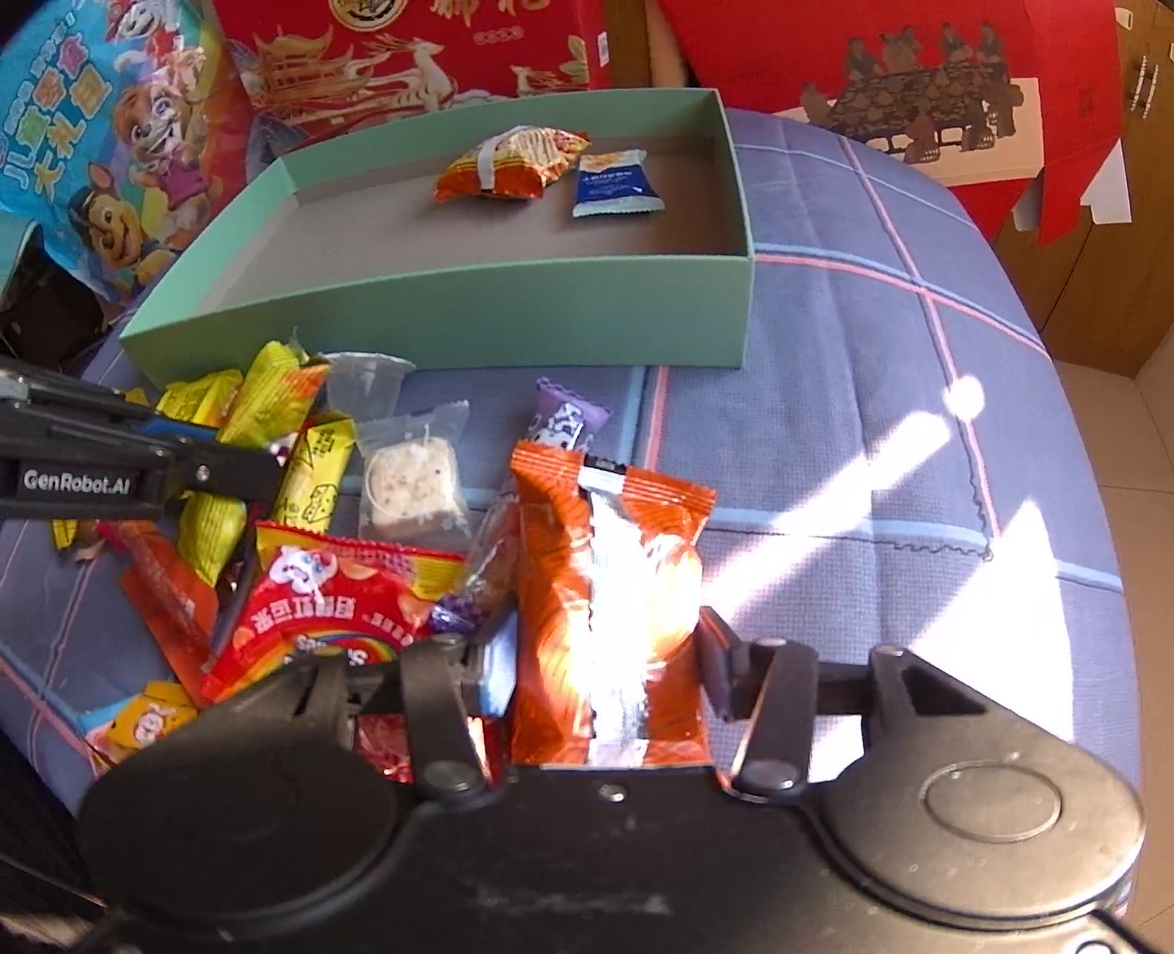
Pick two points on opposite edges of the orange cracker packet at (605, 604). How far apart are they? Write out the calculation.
Physical span ~ 4.4 cm
Edge pixels: (519, 603), (698, 607)
Span in pixels = sqrt((698 - 519)**2 + (607 - 603)**2) = 179 px
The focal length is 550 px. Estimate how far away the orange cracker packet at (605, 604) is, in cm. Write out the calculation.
Distance = focal length * physical span / span in pixels = 550 * 4.4 / 179 = 13.5 cm
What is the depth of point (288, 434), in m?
0.182
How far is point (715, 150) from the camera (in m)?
0.339
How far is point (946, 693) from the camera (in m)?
0.071
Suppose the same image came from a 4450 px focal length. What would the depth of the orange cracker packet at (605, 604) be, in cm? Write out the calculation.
Distance = focal length * physical span / span in pixels = 4450 * 4.4 / 179 = 109.4 cm
